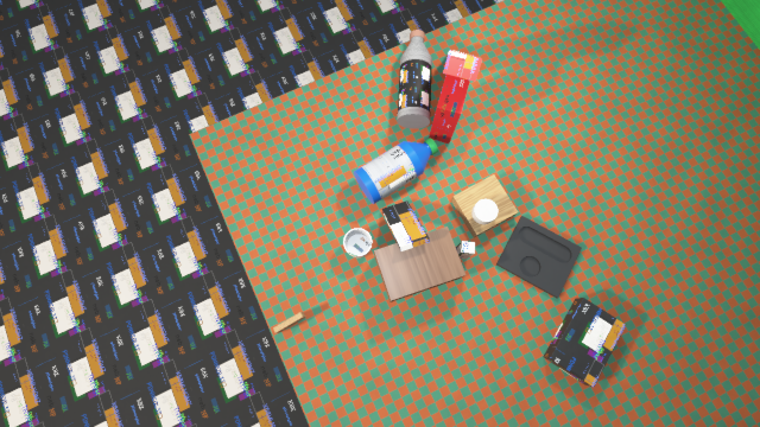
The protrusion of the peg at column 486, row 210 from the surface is 0.023 meters.
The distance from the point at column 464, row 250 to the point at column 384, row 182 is 0.182 meters.
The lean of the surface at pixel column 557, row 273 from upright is 90 deg.
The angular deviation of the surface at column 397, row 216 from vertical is 48 deg.
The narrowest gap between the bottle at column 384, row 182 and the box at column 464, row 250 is 0.144 meters.
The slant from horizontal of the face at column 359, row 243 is 0 deg.
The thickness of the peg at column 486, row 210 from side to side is 0.042 meters.
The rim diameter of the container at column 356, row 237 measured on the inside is 0.046 meters.
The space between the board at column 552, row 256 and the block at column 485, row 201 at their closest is 0.011 meters.
